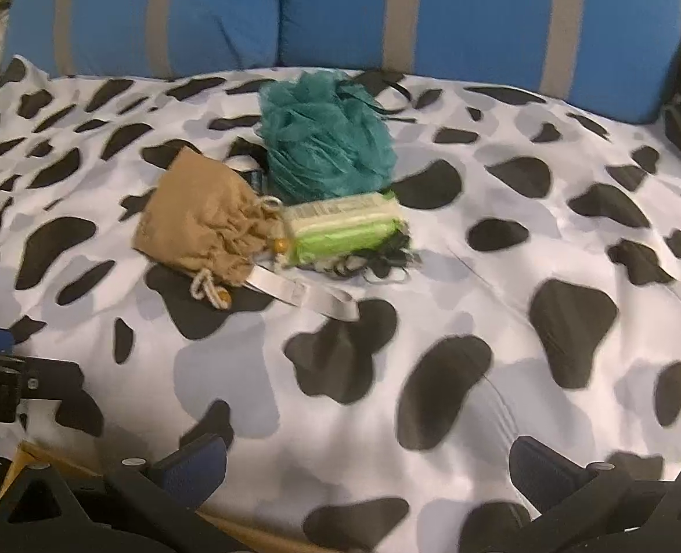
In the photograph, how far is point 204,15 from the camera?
1.861ft

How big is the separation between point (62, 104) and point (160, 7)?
0.254 metres

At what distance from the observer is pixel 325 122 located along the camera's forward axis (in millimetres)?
313

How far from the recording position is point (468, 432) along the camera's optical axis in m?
0.225

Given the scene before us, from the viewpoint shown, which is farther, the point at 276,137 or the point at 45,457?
the point at 276,137

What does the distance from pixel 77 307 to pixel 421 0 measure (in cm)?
54.4

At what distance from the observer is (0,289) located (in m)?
0.319

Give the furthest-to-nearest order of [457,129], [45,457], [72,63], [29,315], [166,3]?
[72,63], [166,3], [457,129], [29,315], [45,457]

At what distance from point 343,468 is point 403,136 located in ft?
1.191

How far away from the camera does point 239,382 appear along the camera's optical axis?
0.840 ft

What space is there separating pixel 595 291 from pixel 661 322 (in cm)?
5.8

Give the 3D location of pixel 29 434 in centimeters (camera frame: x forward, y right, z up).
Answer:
(25.5, -24.3, -11.0)

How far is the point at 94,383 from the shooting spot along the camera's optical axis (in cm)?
26.0

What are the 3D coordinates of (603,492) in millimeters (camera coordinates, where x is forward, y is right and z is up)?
(66, 52, -41)

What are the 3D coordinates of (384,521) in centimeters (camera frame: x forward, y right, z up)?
(21.8, 2.4, -13.9)

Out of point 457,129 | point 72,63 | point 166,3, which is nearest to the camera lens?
point 457,129

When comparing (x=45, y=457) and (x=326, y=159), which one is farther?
(x=326, y=159)

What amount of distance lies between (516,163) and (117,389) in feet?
1.344

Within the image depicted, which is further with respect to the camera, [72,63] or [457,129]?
[72,63]

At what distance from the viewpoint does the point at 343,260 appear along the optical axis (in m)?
0.313

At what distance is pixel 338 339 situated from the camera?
0.878 feet

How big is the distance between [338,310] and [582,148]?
336mm

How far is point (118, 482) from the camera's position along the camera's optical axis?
0.074m
